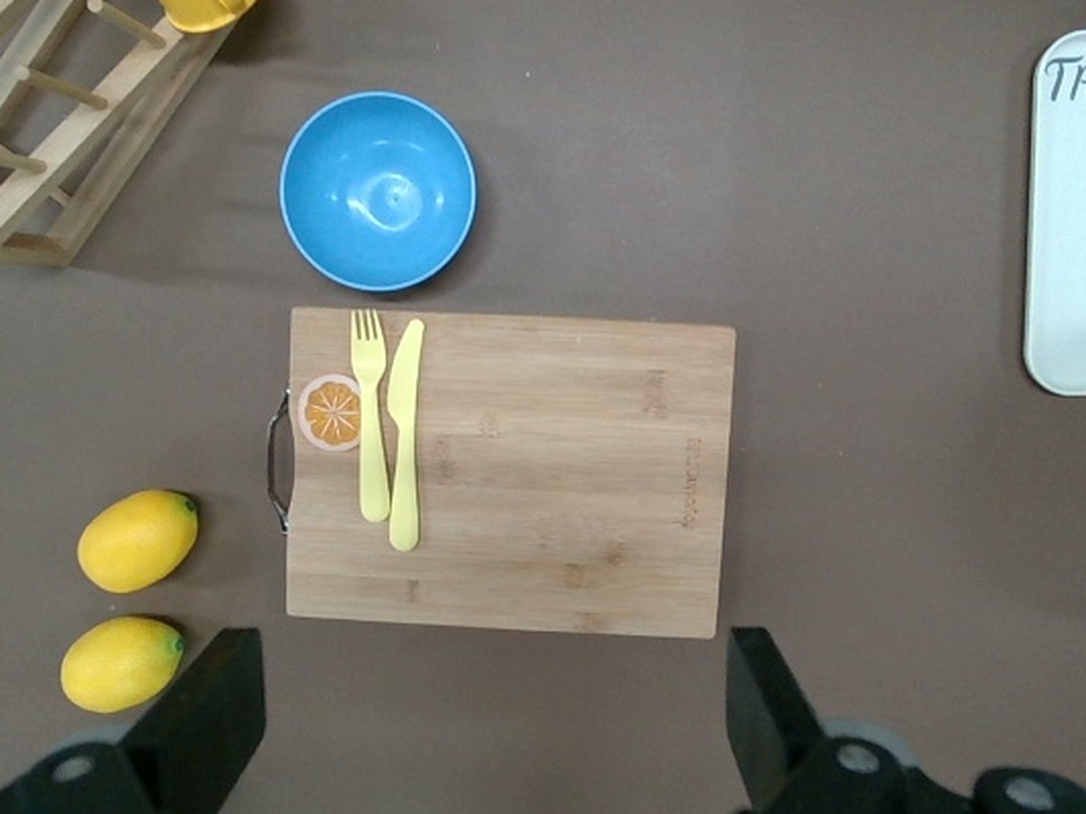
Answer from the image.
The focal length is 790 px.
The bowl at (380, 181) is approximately 13 centimetres in width.
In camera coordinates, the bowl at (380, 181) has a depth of 57 centimetres.
